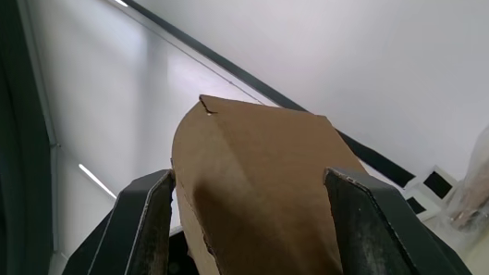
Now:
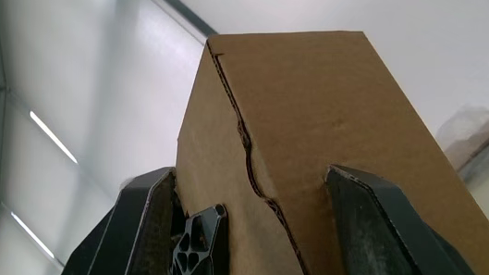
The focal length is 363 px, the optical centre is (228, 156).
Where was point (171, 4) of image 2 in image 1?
[196, 49]
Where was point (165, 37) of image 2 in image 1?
[194, 80]
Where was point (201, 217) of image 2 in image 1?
moved
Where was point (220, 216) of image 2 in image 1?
moved
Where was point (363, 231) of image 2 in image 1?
on the gripper
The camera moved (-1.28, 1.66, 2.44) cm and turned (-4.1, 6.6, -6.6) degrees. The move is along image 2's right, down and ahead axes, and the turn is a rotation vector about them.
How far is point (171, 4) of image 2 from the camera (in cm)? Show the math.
Match in image 1: (196, 49)
Lens distortion: small
Corrected for the turn = (196, 49) rotated by (4.1, -6.6, 6.6) degrees = (167, 13)
Parallax in y = 13 - 4 = 9 px, too small to triangulate
Estimated depth ~ 95.6 cm
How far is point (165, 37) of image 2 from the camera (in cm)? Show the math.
Match in image 1: (194, 80)
Lens distortion: small
Corrected for the turn = (194, 80) rotated by (4.1, -6.6, 6.6) degrees = (161, 45)
Parallax in y = 45 - 37 = 8 px, too small to triangulate
Estimated depth ~ 98.4 cm
